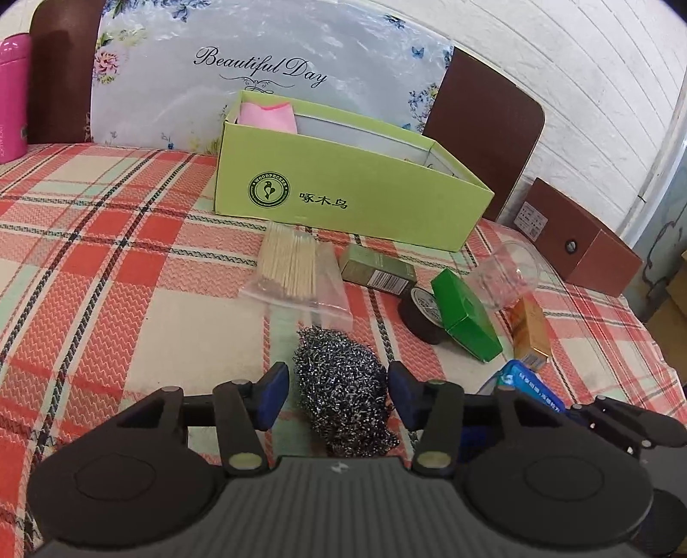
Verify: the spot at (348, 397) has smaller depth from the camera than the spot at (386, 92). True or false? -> True.
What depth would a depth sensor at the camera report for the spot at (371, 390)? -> 0.137 m.
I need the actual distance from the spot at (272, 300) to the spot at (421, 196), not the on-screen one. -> 0.179 m.
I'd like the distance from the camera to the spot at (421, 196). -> 0.295 m.
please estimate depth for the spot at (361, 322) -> 0.229 m.
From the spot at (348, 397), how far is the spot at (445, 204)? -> 0.243 m.
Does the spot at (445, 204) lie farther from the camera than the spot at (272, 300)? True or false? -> True.
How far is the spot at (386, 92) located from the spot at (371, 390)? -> 0.387 m.
